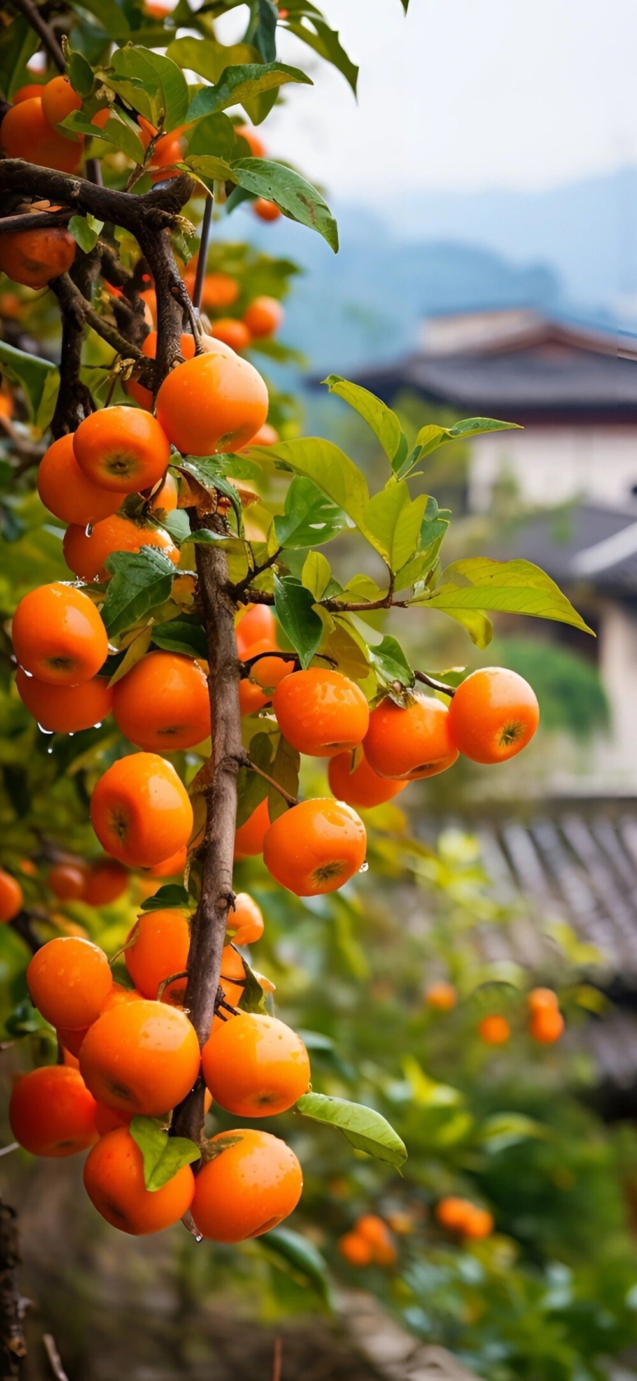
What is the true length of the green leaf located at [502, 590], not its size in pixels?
Approximately 0.103 m
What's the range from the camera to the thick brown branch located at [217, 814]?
Approximately 0.786 m
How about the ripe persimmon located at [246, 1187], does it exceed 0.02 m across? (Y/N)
Y
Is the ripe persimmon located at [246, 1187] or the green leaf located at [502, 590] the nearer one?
The ripe persimmon
